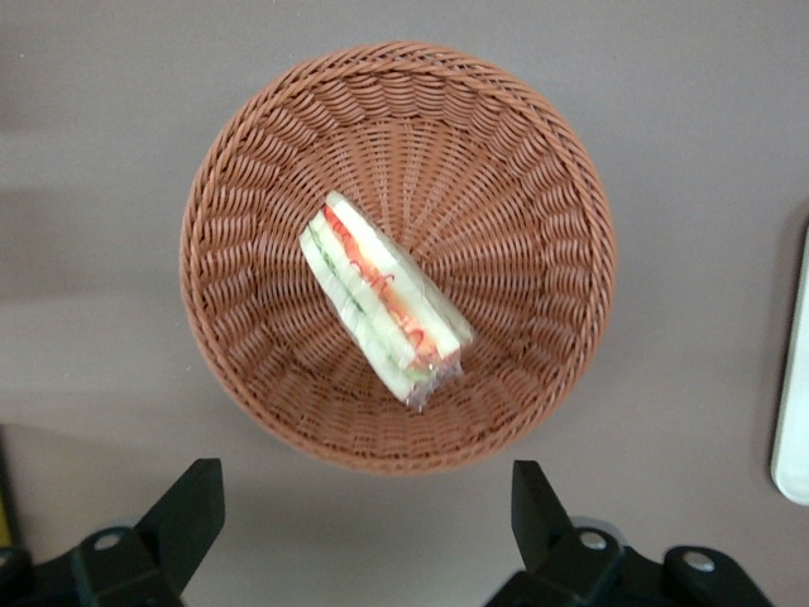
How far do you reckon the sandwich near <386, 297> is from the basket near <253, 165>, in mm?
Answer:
I get 137 mm.
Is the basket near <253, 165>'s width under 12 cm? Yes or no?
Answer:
no
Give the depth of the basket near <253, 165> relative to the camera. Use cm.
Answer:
I'd estimate 33.1 cm.
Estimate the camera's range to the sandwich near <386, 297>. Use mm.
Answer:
I'd estimate 287 mm.
